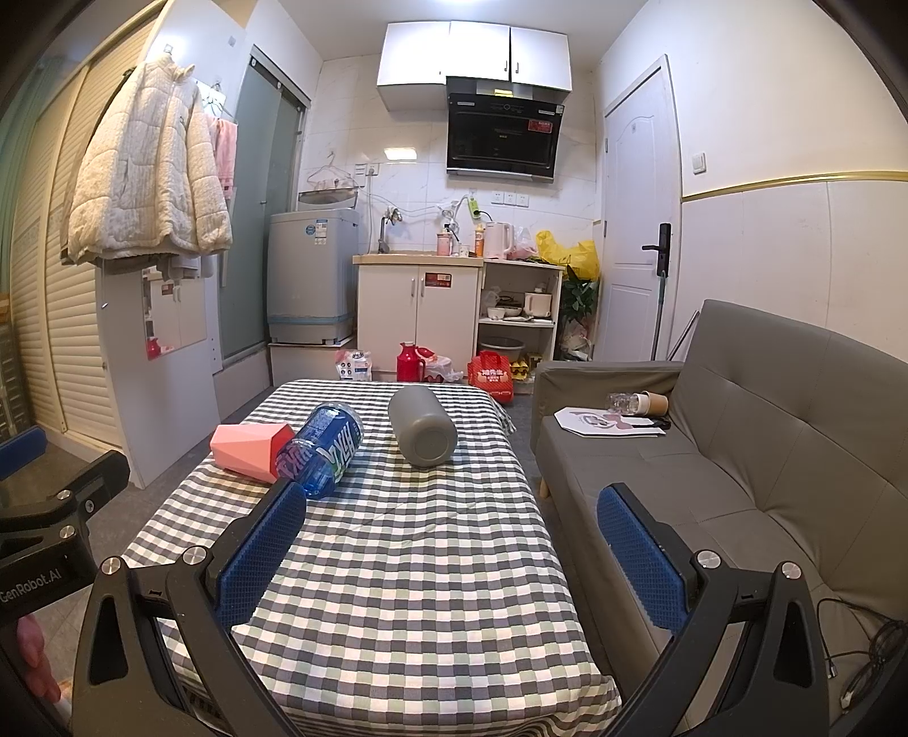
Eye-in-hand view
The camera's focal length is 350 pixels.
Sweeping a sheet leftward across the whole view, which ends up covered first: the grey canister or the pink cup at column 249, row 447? the grey canister
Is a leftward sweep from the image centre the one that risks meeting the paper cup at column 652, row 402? no
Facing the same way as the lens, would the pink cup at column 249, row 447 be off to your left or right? left
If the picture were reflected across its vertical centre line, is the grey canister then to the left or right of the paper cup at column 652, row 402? right
